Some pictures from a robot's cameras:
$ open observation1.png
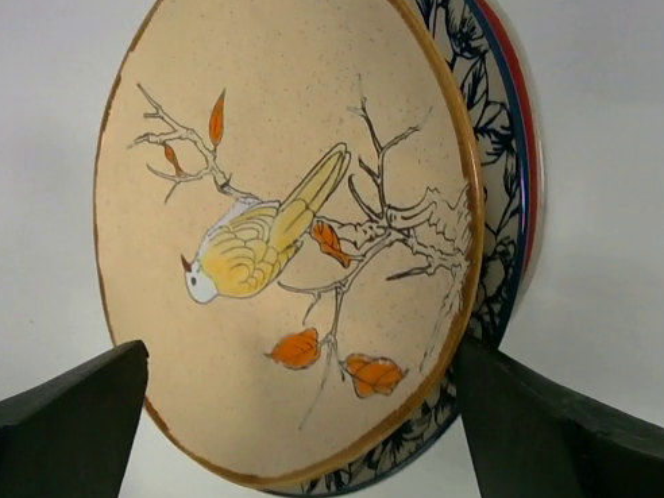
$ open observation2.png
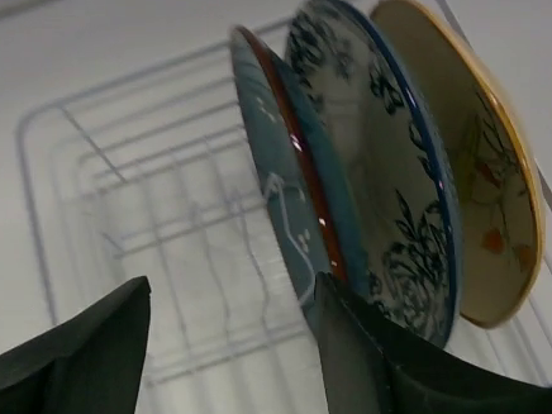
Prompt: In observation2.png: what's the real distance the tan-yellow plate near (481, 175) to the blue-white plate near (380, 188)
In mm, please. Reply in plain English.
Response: That's roughly 52 mm.

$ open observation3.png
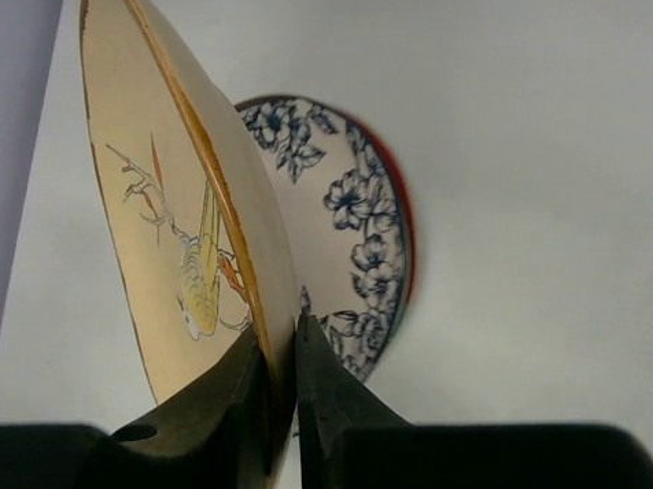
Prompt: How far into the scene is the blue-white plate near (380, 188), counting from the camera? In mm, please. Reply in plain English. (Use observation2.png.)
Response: Depth: 284 mm.

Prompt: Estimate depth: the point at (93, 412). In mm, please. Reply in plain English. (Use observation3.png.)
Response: It's roughly 493 mm from the lens.

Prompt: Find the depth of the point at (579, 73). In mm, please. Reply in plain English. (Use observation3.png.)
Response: The camera is 300 mm from the point at (579, 73).

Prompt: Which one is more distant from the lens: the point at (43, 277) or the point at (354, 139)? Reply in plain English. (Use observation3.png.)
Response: The point at (43, 277) sits farther back.

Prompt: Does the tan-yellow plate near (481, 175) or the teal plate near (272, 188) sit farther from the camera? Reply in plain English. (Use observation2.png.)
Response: It would be the teal plate.

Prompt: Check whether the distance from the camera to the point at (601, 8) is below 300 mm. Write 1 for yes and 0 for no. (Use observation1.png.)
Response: 1

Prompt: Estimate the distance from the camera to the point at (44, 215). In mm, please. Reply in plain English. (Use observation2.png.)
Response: I'd say 435 mm.

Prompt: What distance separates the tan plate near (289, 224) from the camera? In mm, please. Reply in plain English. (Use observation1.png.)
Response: Approximately 197 mm.

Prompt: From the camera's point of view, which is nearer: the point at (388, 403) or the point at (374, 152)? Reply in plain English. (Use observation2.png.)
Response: The point at (388, 403) is closer to the camera.

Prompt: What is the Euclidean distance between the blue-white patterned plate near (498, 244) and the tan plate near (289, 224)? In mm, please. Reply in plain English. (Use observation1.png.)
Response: Estimated: 77 mm.

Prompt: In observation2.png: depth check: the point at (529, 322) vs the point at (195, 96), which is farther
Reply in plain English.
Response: The point at (195, 96) is the more distant one.

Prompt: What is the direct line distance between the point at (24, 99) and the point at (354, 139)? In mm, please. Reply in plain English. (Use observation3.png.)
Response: Just about 462 mm.

